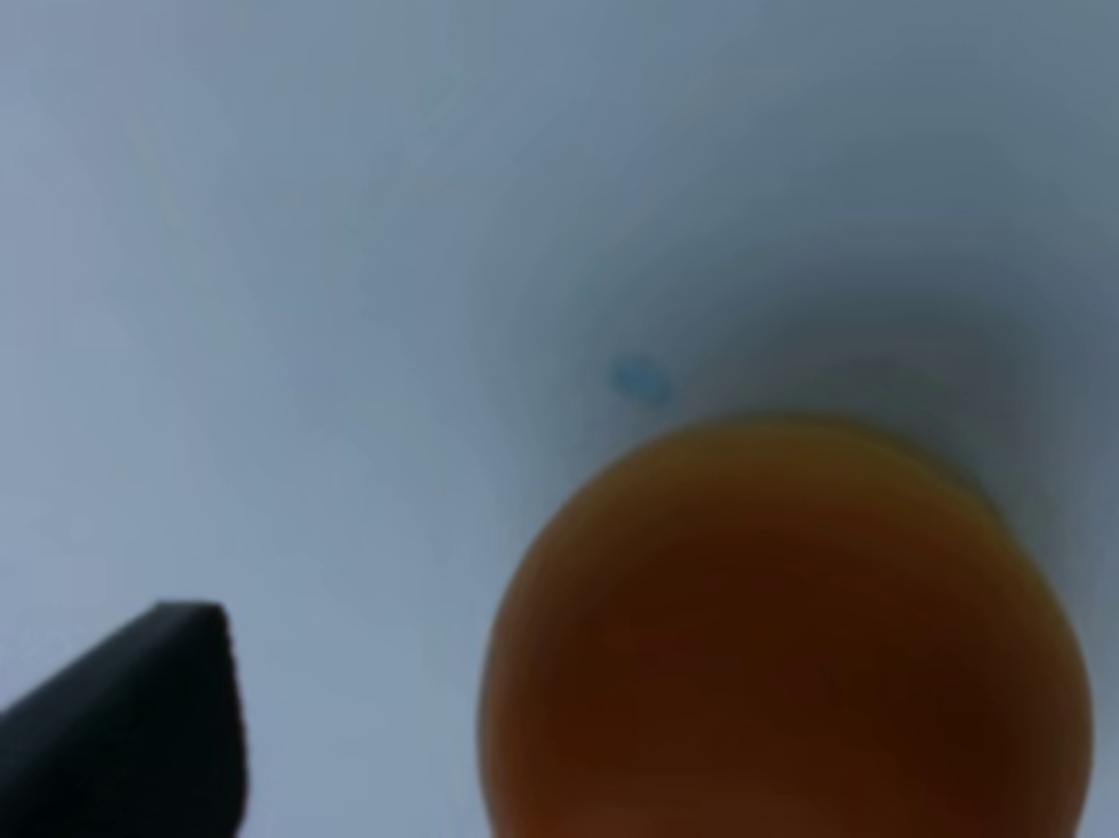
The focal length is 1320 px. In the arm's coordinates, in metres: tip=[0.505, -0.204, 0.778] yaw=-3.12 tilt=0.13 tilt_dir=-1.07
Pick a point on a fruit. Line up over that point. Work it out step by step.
Fruit: pixel (785, 644)
Spot straight below the gripper: (751, 594)
Error right in the image ≈ 0.003 m
Error up in the image ≈ -0.004 m
Image right, in the arm's axes = (cos(yaw), sin(yaw)) = (cos(-3.12), sin(-3.12)) = (-1.000, -0.022)
Image up, in the arm's axes = (-sin(yaw), cos(yaw)) = (0.022, -1.000)
Move = error right · image right + error up · image up = 0.003 · (-1.000, -0.022) + (-0.004) · (0.022, -1.000) = (-0.003, 0.004) m
New position = tip + move = (0.505, -0.204) + (-0.003, 0.004) = (0.502, -0.200) m
Distance to move = √((-0.003)² + 0.004²) = 0.005 m
Lined up before the move (within 0.02 m)? 0.005 < 0.02, so yes
